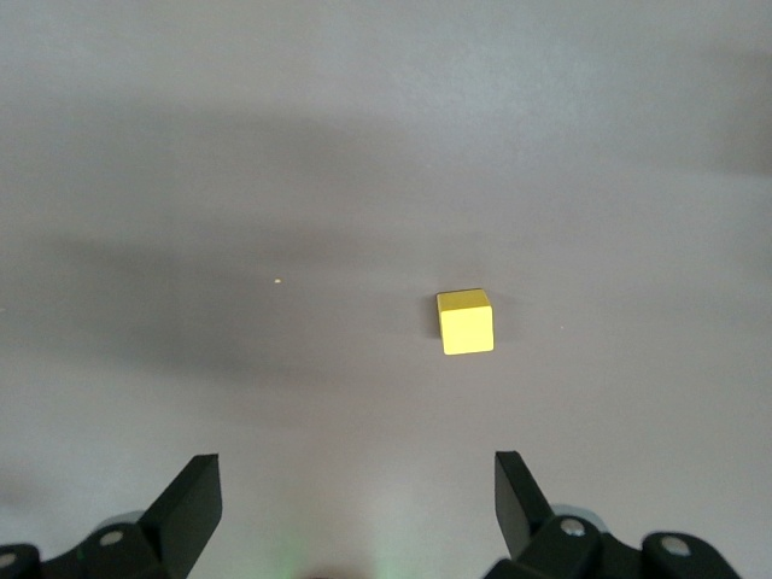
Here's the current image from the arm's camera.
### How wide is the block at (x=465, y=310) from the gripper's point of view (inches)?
2.0in

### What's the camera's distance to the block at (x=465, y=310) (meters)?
0.454m

